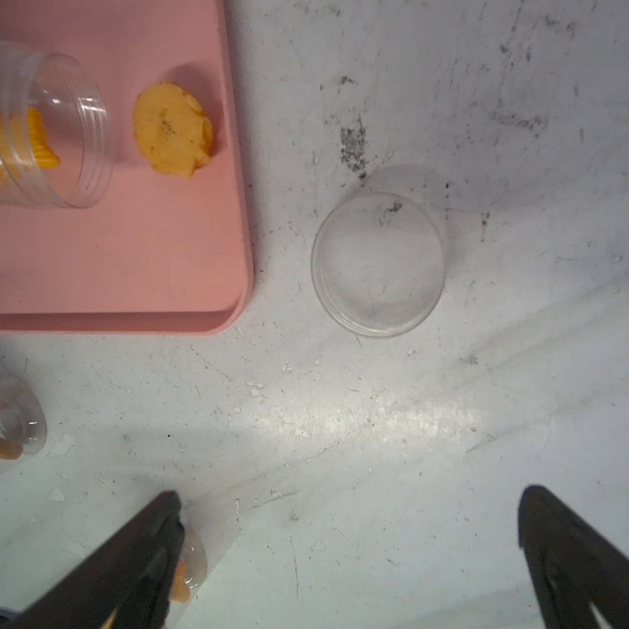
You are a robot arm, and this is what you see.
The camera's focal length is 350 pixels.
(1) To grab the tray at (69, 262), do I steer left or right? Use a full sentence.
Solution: In the photo, the tray at (69, 262) is found to the left of the gripper.
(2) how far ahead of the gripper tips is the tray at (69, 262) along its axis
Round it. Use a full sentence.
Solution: The remaining forward travel before the fingers are even with the tray at (69, 262) is 16 cm.
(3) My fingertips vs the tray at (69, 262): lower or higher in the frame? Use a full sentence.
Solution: In the frame, the fingertips appear lower than the tray at (69, 262).
